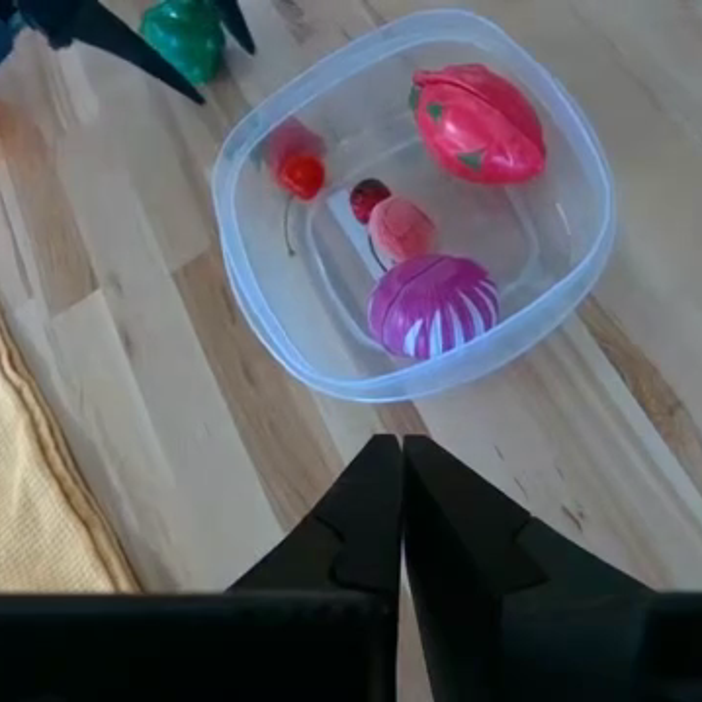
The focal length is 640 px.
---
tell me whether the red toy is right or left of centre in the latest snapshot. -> right
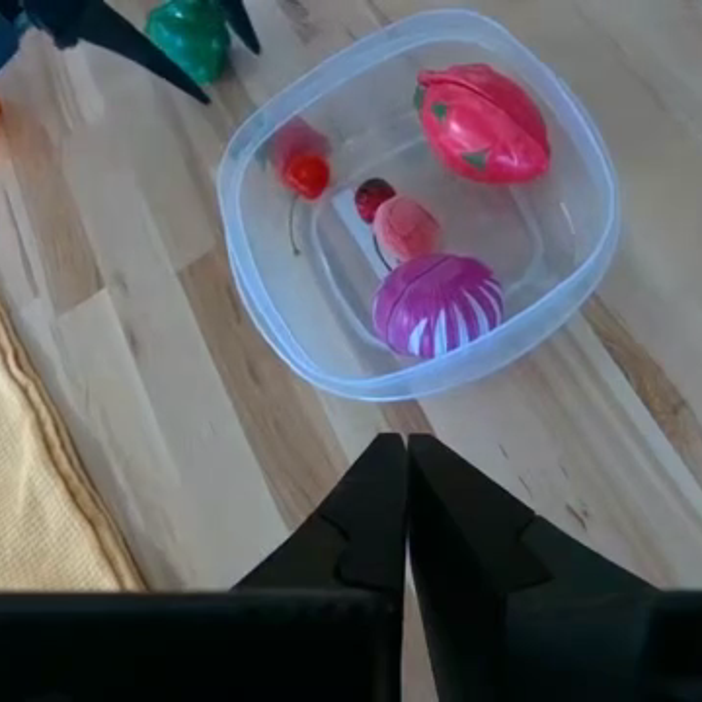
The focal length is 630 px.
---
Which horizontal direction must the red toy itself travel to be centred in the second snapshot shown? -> left
